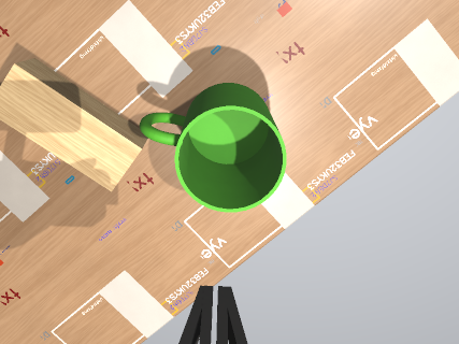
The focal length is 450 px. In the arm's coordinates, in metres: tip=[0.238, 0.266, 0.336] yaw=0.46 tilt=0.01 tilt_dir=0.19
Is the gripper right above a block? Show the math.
Block: pixel (67, 122)
Going straight down, the gripper lands at: (219, 73)
Gap right in the image ≈ -0.135 m
Gap up in the image ≈ -0.043 m
Image right, in the arm's axes = (cos(yaw), sin(yaw)) = (cos(0.46), sin(0.46)) = (0.896, 0.444)
Image up, in the arm's axes = (-sin(yaw), cos(yaw)) = (-0.444, 0.896)
Move = gap right × image right + gap up × image up = -0.135 × (0.896, 0.444) + (-0.043) × (-0.444, 0.896) = (-0.102, -0.098) m
Target = tip + move = (0.238, 0.266) + (-0.102, -0.098) = (0.136, 0.168) m
Length of the move = √((-0.102)² + (-0.098)²) = 0.141 m
Lined up (within 0.02 m)? 0.141 ≥ 0.02, so no
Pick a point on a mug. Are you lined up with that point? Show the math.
Mug: pixel (225, 147)
Going straight down, the gripper lands at: (219, 73)
Gap right in the image ≈ 0.010 m
Gap up in the image ≈ -0.075 m
Image right, in the arm's axes = (cos(yaw), sin(yaw)) = (cos(0.46), sin(0.46)) = (0.896, 0.444)
Image up, in the arm's axes = (-sin(yaw), cos(yaw)) = (-0.444, 0.896)
Move = gap right × image right + gap up × image up = 0.010 × (0.896, 0.444) + (-0.075) × (-0.444, 0.896) = (0.042, -0.063) m
Target = tip + move = (0.238, 0.266) + (0.042, -0.063) = (0.280, 0.203) m
Length of the move = √(0.042² + (-0.063)²) = 0.076 m
Lined up (within 0.02 m)? 0.076 ≥ 0.02, so no
